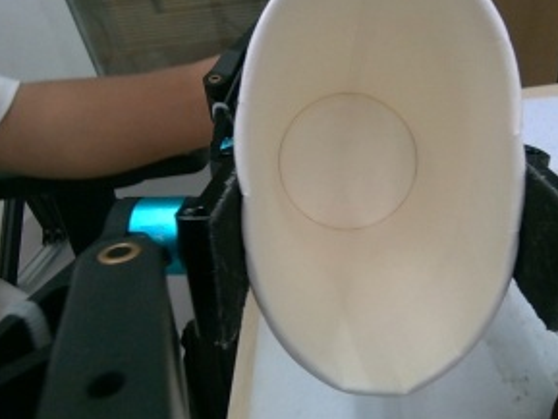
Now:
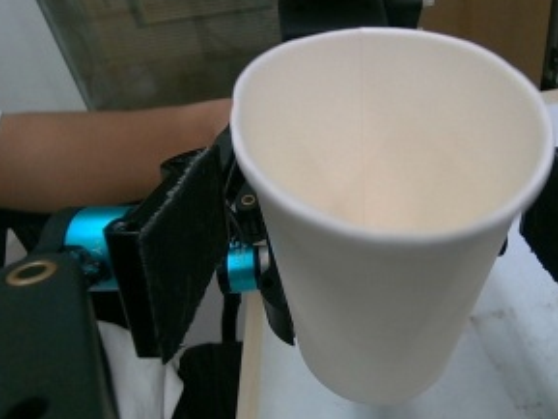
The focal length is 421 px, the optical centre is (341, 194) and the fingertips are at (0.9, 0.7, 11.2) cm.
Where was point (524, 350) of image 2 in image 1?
[516, 328]
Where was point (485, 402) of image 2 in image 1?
[474, 374]
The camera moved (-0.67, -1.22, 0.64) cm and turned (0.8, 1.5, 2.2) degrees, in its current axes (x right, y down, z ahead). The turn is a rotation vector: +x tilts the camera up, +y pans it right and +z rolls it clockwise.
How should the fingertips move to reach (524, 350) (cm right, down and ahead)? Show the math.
Match in image 1: (516, 328)
Lens distortion: small
Corrected for the turn = (516, 328) rotated by (-0.8, -1.5, -2.2) degrees = (509, 326)
Shift in y = 326 - 350 = -24 px
Pixels from centre = 326 - 194 = 132 px
Depth = (focal length * move down - pixels from centre * move ahead) / shift = (421 * (-1.22) - 132 * 0.64) / (-24) = (-513.62 - 84.48) / (-24) = -598.1 / (-24) = 24.9 cm
Right of the camera = (x - centre x) * depth / focal length = (524 - 341) * 24.9 / 421 = 10.8 cm
Down from the camera = (y - centre y) * depth / focal length = (350 - 194) * 24.9 / 421 = 9.2 cm
From the fingertips = (right, down, depth) - fingertips = (10.8, 9.2, 24.9) - (0.9, 0.7, 11.2) = (9.9, 8.5, 13.7) cm
Between the fingers? no
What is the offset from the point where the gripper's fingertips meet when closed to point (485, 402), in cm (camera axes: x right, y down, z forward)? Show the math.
Match in image 1: (474, 374)
Lens distortion: small
Corrected for the turn = (474, 374) rotated by (-0.8, -1.5, -2.2) degrees = (470, 374)
Shift in y = 374 - 402 = -28 px
Pixels from centre = 374 - 194 = 180 px
Depth = (focal length * move down - pixels from centre * move ahead) / shift = (421 * (-1.22) - 180 * 0.64) / (-28) = (-513.62 - 115.2) / (-28) = -628.82 / (-28) = 22.5 cm
Right of the camera = (x - centre x) * depth / focal length = (485 - 341) * 22.5 / 421 = 7.7 cm
Down from the camera = (y - centre y) * depth / focal length = (402 - 194) * 22.5 / 421 = 11.1 cm
From the fingertips = (right, down, depth) - fingertips = (7.7, 11.1, 22.5) - (0.9, 0.7, 11.2) = (6.8, 10.4, 11.3) cm
Between the fingers? no
